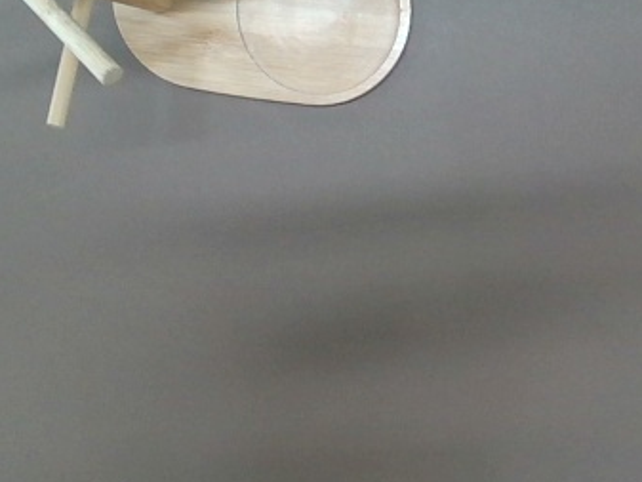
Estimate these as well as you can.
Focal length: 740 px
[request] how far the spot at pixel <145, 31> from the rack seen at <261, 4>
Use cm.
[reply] 8.8 cm
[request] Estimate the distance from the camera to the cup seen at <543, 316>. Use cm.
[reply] no cup visible
